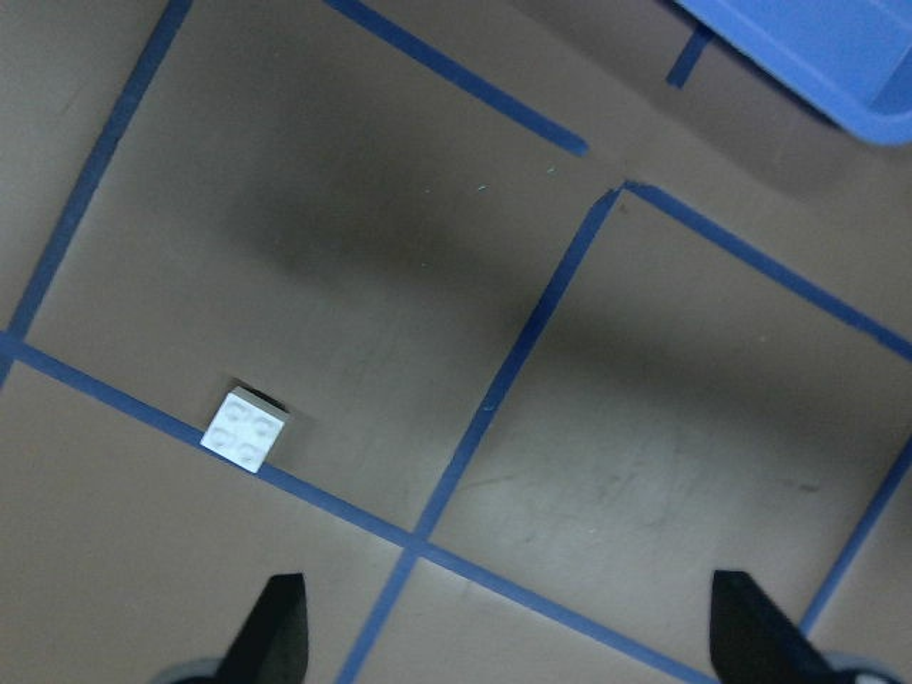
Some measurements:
In this picture, the block is left of the gripper or right? Reply in plain English.
left
Checking: how far is the block from my camera right now? Reply in plain English.
Around 34.4 cm.
